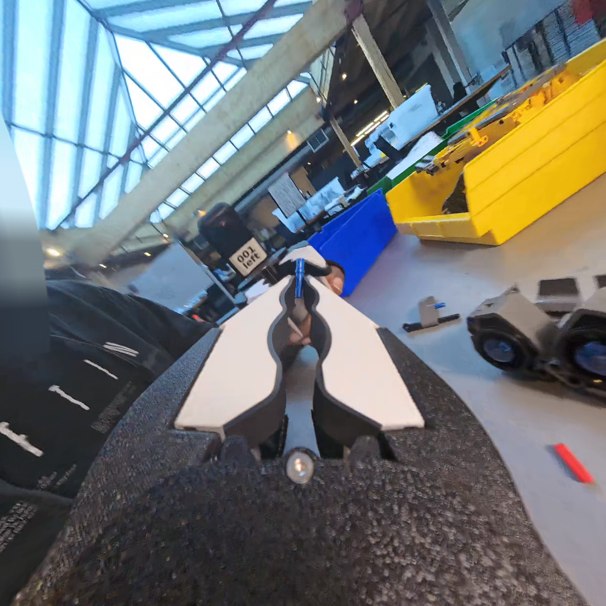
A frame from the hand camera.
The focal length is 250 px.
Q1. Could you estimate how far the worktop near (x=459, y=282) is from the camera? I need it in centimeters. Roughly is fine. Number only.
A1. 29

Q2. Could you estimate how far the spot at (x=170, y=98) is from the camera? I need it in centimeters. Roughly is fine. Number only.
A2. 468

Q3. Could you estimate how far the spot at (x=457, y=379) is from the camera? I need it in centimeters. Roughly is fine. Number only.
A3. 19

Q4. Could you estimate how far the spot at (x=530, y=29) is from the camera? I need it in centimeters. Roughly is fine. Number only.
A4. 353

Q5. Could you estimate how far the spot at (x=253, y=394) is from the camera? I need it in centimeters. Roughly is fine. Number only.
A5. 7

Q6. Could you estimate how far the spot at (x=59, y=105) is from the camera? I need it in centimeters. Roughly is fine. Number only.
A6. 386

